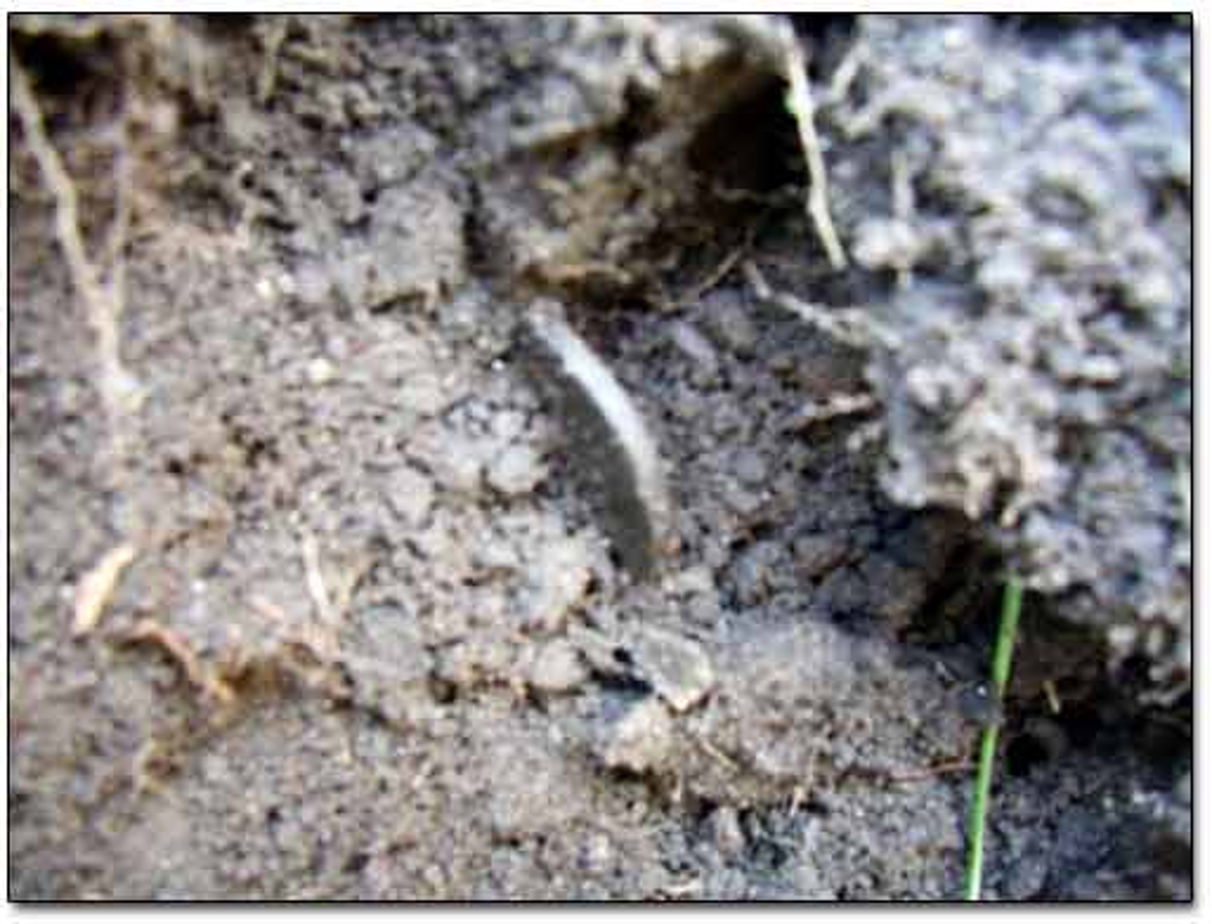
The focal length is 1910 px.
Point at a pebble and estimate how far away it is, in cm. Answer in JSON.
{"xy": [674, 667], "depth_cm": 15.4}
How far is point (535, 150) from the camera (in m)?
0.146
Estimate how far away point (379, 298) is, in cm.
15.0
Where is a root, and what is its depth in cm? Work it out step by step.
Pixel: (76, 251)
Edges: (15, 62), (119, 454)
Span in pixels = √((119 − 15)² + (454 − 62)²) = 406 px
True span ≈ 3.0 cm
Distance from the camera = focal length × true span ÷ span in pixels = 1910 × 3.0 ÷ 406 = 14.1 cm
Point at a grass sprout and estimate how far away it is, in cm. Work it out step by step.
Pixel: (991, 736)
Edges: (967, 899), (1014, 577)
Span in pixels = √((1014 − 967)² + (899 − 577)²) = 325 px
True span ≈ 2.6 cm
Distance from the camera = focal length × true span ÷ span in pixels = 1910 × 2.6 ÷ 325 = 15.3 cm
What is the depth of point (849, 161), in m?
0.142
